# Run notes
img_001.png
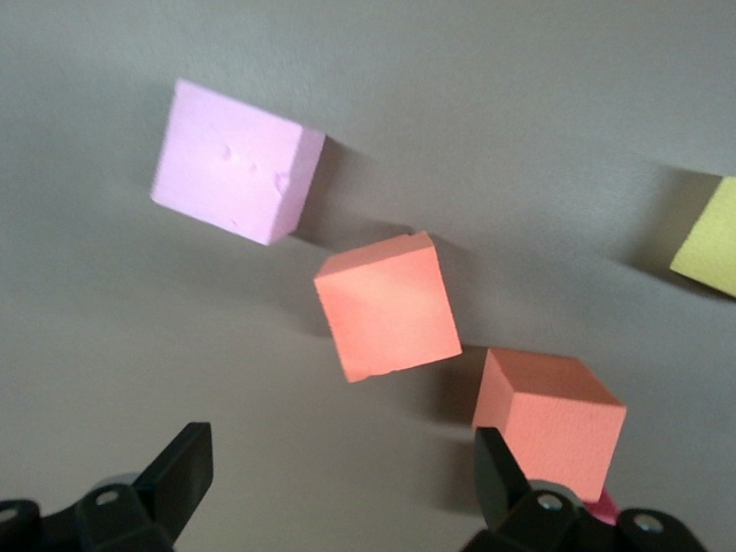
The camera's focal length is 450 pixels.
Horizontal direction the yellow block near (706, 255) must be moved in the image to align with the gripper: left.
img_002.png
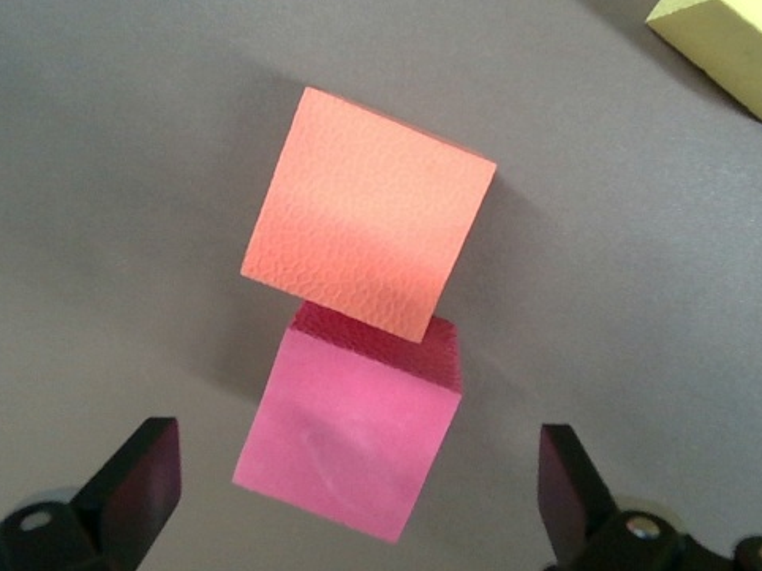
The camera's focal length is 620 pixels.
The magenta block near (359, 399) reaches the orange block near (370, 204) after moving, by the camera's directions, 0.004 m to the right, 0.061 m up and 0.014 m back.
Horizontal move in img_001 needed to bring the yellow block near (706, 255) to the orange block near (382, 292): left.
